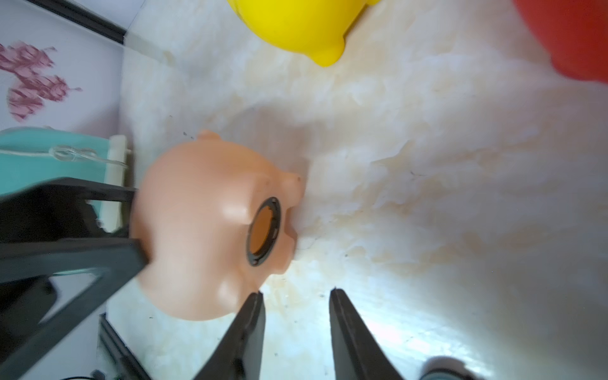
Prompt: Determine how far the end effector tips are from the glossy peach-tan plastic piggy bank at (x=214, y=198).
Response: 2.5 in.

